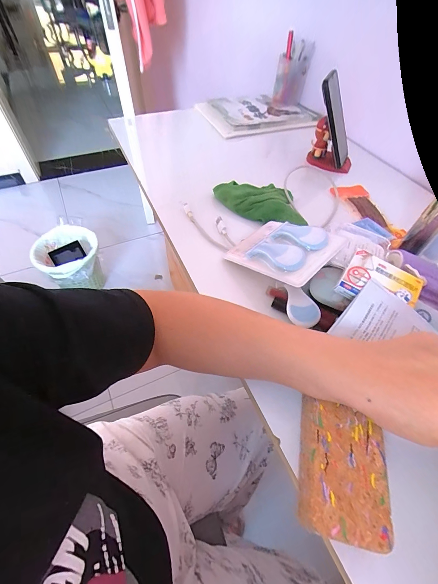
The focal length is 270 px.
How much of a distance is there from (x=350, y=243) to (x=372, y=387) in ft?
0.686

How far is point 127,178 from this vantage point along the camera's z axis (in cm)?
157.1

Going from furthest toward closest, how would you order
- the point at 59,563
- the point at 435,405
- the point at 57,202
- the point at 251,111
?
the point at 57,202
the point at 251,111
the point at 435,405
the point at 59,563

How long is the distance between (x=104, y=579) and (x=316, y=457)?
174mm

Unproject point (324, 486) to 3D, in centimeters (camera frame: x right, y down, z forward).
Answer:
(8.1, 14.9, 20.7)

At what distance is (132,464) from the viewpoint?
0.377 m

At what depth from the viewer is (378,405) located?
0.213 m

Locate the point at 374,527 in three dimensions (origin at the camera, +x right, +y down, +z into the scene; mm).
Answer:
(111, 169, 194)

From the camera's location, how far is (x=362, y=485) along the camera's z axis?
208mm

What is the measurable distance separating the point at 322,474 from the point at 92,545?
175mm

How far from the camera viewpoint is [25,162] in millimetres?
1901

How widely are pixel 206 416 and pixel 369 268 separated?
1.217ft

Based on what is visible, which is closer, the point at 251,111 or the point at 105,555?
the point at 105,555

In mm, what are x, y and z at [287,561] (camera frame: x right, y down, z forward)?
(117, 458, 459)

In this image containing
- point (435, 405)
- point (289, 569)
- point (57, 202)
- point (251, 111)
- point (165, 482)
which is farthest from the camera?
point (57, 202)

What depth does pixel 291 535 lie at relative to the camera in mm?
703

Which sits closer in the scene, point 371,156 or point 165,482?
point 165,482

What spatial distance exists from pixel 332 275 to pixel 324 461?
0.686ft

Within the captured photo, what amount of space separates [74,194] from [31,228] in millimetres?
307

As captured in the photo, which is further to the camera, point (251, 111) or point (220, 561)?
point (251, 111)

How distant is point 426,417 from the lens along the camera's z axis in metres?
0.199

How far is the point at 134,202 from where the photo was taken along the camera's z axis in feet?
4.838

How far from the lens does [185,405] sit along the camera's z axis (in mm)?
506
